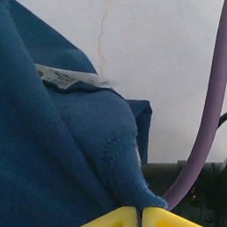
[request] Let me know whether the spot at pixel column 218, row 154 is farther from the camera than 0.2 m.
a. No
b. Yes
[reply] b
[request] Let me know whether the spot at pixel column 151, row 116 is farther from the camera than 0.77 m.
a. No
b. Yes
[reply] a
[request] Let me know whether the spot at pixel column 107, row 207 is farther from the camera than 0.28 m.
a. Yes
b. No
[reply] b
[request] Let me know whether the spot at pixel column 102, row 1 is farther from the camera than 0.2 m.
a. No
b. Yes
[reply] b
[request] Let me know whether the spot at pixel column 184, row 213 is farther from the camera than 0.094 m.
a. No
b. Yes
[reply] b
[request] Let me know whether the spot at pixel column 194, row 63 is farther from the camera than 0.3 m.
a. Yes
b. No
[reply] a
